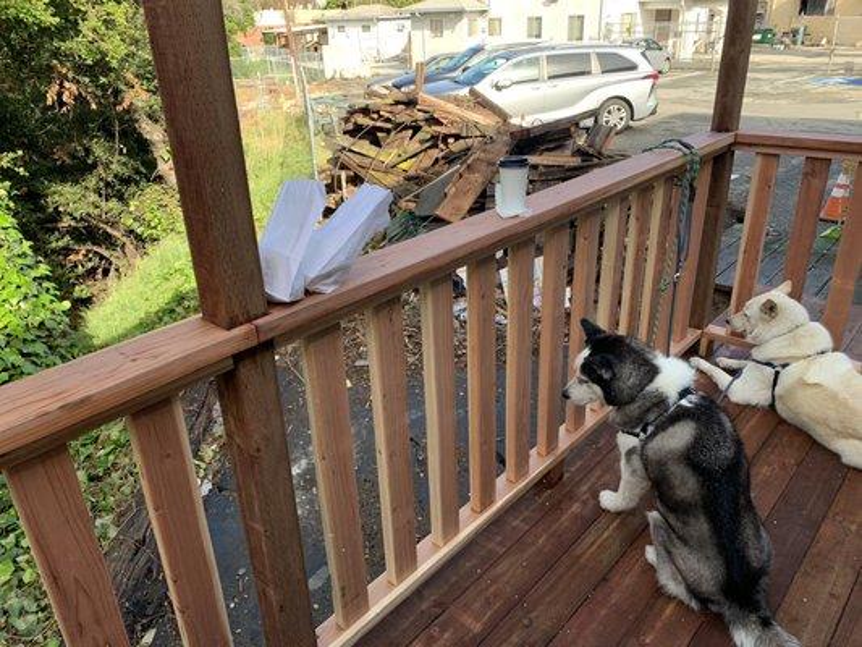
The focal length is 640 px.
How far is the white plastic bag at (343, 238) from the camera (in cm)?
129.9
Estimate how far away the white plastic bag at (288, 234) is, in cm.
123.8
